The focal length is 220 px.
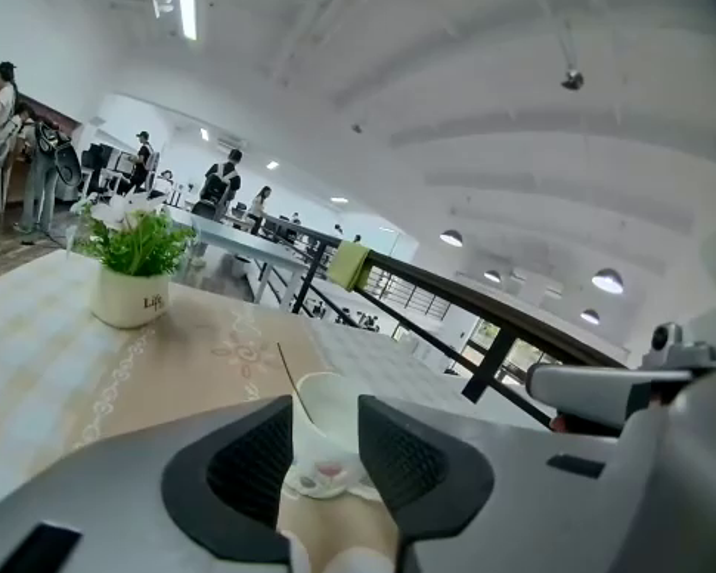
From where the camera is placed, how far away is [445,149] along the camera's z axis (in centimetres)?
267.4

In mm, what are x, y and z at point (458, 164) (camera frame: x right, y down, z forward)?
(1435, -1688, 2826)

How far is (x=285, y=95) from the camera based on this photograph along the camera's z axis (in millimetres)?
2439

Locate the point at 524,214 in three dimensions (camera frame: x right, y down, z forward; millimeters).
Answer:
(2553, -1081, 2977)

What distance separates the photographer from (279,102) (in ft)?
8.18

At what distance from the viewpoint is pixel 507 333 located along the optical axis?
55.9 cm

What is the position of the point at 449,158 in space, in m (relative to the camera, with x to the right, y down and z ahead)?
(1.302, -1.755, 2.798)

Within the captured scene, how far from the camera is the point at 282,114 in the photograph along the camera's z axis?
2590 millimetres

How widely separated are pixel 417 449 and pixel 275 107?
12.335 feet

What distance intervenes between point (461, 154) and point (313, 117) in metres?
2.10

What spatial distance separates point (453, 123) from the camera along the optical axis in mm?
2187

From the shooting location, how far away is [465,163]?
271.7cm

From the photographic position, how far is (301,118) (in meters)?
2.69

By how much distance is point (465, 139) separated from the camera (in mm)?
2338
